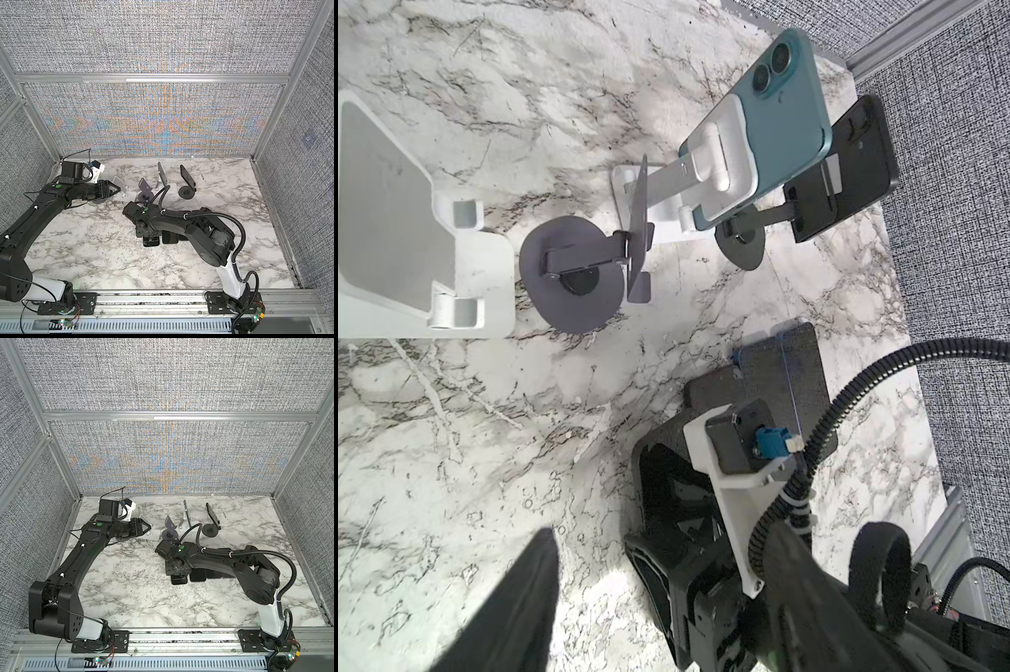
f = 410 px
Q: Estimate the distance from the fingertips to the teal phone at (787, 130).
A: 0.227 m
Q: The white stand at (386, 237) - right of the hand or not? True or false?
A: False
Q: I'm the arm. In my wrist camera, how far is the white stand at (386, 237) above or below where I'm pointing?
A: Up: 0.043 m
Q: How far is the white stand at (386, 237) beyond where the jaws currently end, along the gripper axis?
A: 0.090 m
